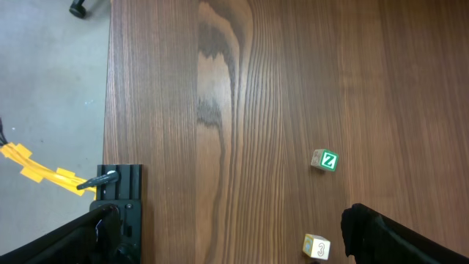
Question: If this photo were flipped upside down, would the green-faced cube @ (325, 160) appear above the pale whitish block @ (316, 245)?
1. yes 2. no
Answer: 2.

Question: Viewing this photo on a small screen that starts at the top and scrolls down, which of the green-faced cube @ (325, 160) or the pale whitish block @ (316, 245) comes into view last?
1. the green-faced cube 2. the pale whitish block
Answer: 2.

